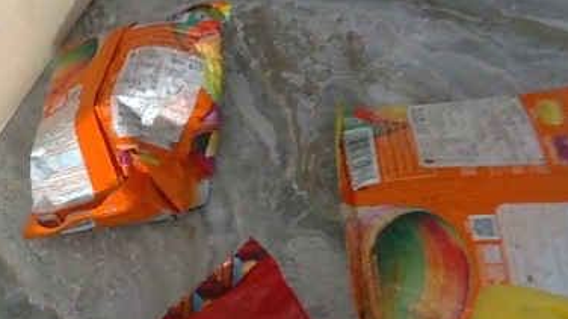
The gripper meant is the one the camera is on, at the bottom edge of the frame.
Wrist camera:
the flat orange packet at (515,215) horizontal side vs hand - Right
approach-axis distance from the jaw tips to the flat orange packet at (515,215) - 156mm
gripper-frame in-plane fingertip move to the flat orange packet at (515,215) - 141mm to the right, 98mm down
